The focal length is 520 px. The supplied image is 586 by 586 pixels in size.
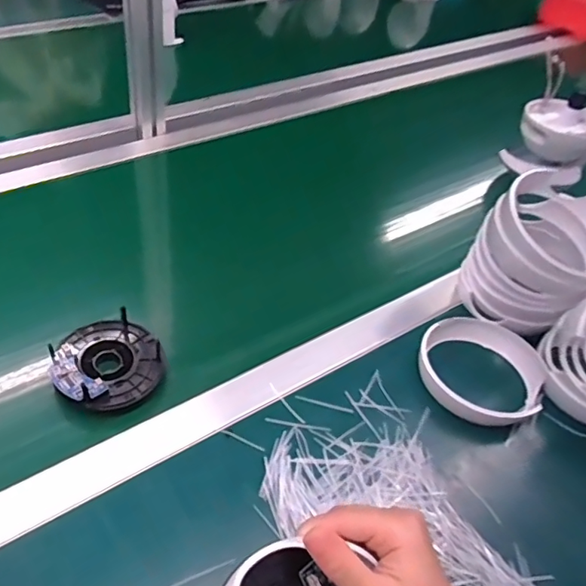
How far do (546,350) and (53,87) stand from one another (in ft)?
4.953

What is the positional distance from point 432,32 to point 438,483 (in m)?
2.548

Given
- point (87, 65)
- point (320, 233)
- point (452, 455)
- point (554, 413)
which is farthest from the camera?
point (87, 65)

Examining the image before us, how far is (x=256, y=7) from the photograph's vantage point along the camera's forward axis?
145.6 cm

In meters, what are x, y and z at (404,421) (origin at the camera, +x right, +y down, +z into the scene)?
(0.099, 0.121, 0.484)

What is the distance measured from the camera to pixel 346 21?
160.8 cm

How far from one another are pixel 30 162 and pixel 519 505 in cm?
79.2

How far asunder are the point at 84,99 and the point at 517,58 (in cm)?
123.2

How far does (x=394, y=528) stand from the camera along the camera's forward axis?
284 millimetres

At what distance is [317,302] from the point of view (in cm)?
98.3

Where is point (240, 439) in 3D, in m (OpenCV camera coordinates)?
(-0.047, 0.130, 0.441)

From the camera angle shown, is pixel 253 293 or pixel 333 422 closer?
pixel 333 422

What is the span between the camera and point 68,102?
154.6cm

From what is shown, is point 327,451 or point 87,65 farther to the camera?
point 87,65

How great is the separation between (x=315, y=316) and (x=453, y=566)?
0.621m

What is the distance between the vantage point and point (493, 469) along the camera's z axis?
0.468m

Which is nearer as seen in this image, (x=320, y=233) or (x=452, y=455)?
(x=452, y=455)

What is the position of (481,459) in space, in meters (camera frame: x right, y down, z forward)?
(0.162, 0.149, 0.471)

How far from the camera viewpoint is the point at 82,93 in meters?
1.554

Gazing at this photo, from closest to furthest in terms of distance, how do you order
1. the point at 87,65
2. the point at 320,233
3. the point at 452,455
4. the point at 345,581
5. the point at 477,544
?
1. the point at 345,581
2. the point at 477,544
3. the point at 452,455
4. the point at 320,233
5. the point at 87,65

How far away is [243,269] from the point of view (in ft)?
3.367

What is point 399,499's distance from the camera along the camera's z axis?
16.68 inches

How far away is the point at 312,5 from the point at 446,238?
41.97 inches
